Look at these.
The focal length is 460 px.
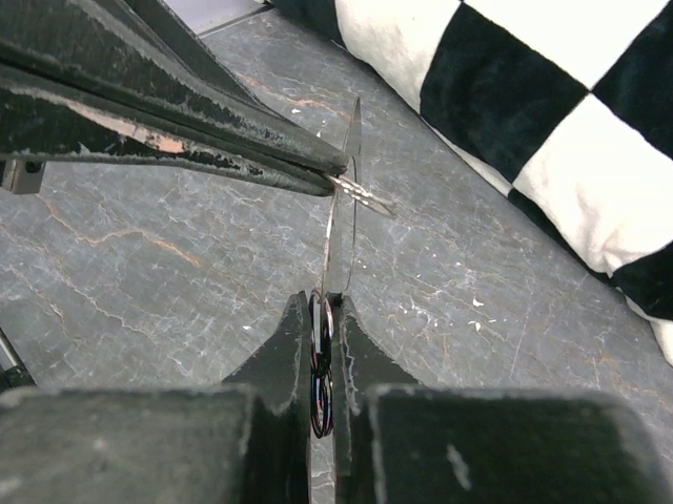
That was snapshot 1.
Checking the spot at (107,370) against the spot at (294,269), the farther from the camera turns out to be the spot at (294,269).
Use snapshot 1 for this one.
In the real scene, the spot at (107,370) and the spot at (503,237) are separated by 414 mm, point to point.
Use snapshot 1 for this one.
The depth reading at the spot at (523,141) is 458 mm.
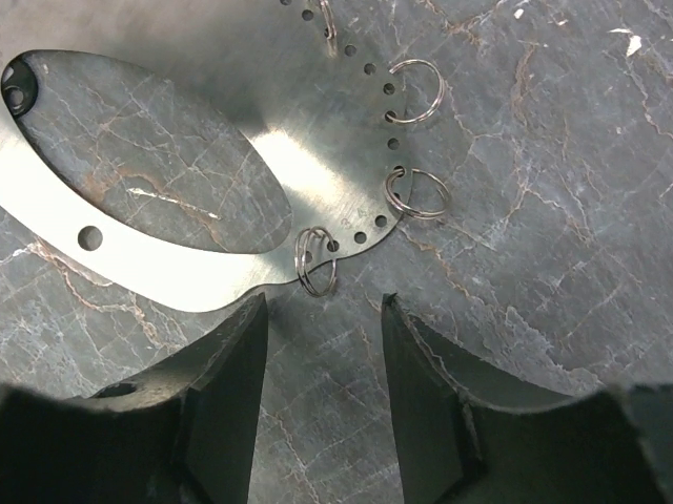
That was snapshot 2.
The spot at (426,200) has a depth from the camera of 159 mm.
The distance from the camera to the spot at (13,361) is 154 mm.
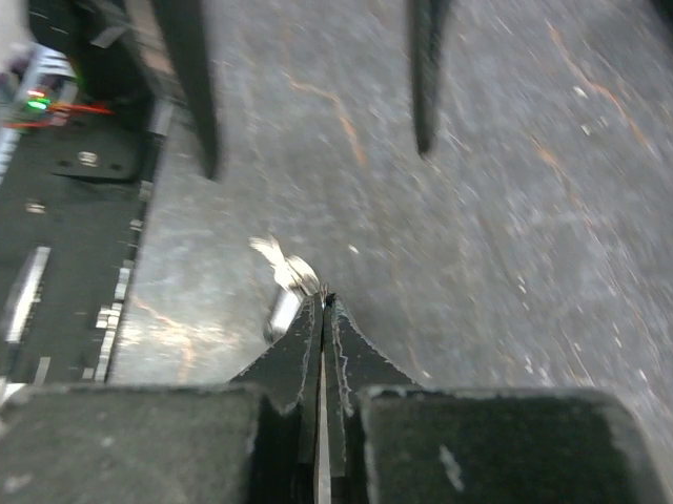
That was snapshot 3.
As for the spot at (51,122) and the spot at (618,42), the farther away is the spot at (618,42).
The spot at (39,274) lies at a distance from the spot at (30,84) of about 187 mm.
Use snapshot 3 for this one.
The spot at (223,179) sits 367 mm from the camera.
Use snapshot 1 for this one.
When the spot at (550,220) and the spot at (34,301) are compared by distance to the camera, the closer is the spot at (34,301).
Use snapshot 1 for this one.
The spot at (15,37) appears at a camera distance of 75 mm.
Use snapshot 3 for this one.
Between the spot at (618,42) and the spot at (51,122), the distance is 554 mm.
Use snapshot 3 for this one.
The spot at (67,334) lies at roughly 302 mm from the camera.
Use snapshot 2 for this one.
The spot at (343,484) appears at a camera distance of 153 mm.
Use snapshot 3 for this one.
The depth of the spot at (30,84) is 389 mm.
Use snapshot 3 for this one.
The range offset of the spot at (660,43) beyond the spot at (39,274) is 168 mm.
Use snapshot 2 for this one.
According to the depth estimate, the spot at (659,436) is 31 mm from the camera.
